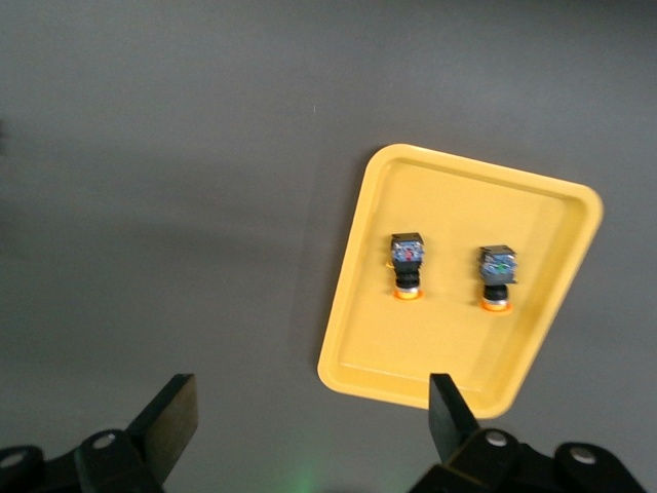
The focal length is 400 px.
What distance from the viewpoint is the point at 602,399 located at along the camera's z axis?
556 millimetres

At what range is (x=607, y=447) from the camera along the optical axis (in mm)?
588

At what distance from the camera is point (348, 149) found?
0.45 m

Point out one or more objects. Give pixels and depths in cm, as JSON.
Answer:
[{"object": "tray", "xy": [451, 349], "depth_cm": 53.7}]

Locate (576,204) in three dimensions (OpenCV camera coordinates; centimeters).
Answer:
(27.4, -4.8, 44.1)

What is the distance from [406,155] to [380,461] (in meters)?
0.47

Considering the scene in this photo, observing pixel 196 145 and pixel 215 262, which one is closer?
pixel 196 145

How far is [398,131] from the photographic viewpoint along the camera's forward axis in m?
0.44

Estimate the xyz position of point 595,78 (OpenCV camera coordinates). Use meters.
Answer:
(0.276, -0.177, 0.410)

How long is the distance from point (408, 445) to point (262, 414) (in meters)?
0.23

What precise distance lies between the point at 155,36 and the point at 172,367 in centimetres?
42.4

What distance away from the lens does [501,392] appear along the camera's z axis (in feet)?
1.75

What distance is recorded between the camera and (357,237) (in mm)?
452

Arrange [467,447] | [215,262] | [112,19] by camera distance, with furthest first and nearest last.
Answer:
[215,262] > [112,19] > [467,447]

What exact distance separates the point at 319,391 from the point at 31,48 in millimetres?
541

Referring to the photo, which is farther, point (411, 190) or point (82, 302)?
point (82, 302)

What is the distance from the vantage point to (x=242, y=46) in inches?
16.31

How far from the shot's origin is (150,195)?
18.77 inches
